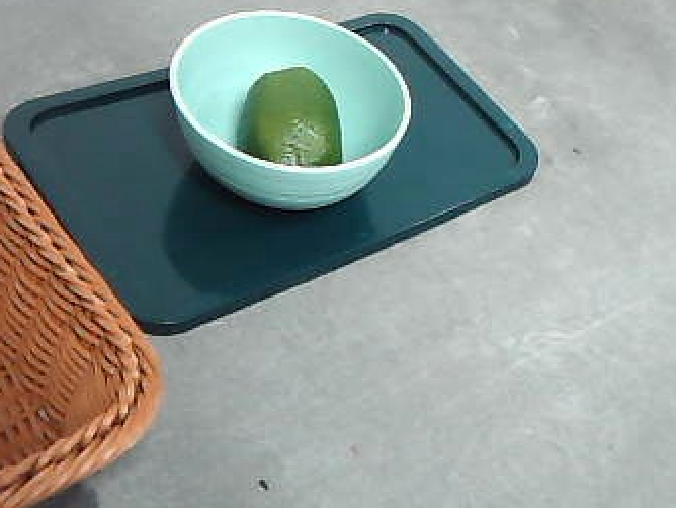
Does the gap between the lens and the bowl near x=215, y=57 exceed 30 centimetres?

yes

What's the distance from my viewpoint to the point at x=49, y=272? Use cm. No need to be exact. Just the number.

38

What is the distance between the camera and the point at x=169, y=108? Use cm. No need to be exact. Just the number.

53

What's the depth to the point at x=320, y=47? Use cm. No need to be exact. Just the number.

51

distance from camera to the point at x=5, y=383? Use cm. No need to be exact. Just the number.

40

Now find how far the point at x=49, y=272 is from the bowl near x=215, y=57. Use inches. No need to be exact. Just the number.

6

